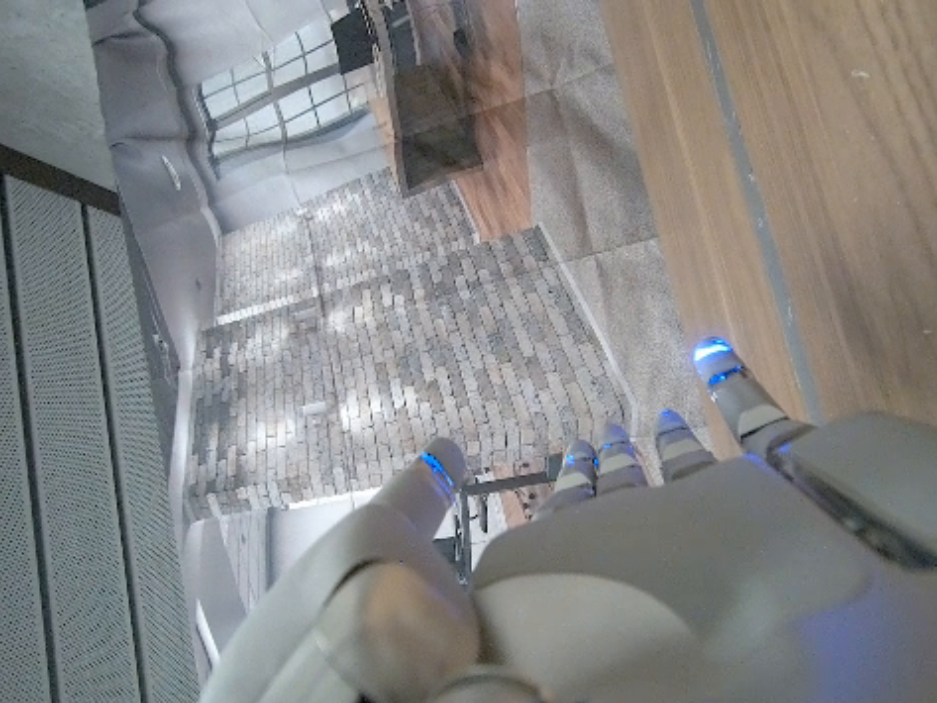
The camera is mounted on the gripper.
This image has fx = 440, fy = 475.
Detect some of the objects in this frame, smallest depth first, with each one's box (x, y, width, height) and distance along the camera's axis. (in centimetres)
- black metal frame: [456, 453, 107, 131]; 57.0 cm
- window: [200, 22, 166, 152]; 67.2 cm

